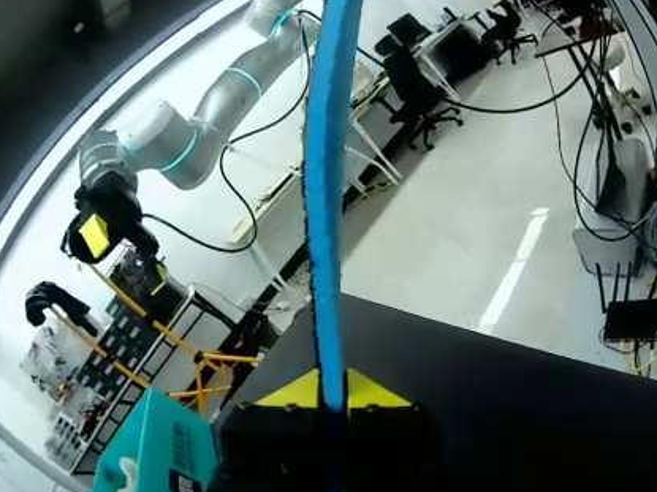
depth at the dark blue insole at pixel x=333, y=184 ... 0.08m
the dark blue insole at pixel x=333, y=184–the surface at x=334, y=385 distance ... 0.06m
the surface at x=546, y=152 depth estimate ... 1.60m
